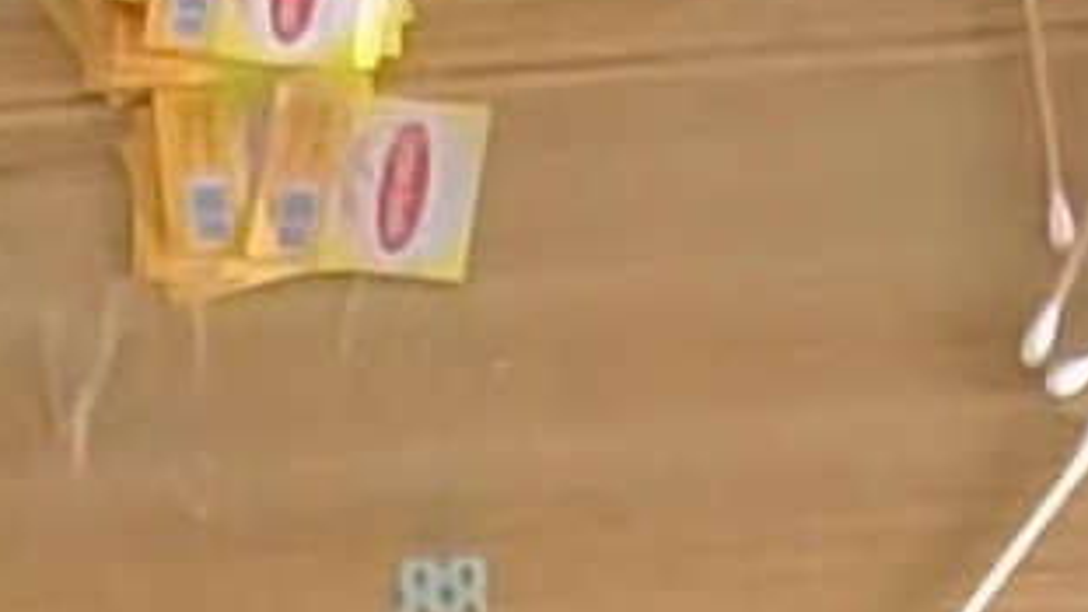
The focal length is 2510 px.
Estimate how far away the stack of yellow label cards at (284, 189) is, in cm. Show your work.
Edges: (127, 192), (484, 168)
Real span ~ 7.4 cm
Span in the image = sqrt((484 - 127)**2 + (192 - 168)**2) = 358 px
Depth = focal length * real span / span in the image = 2510 * 7.4 / 358 = 51.9 cm
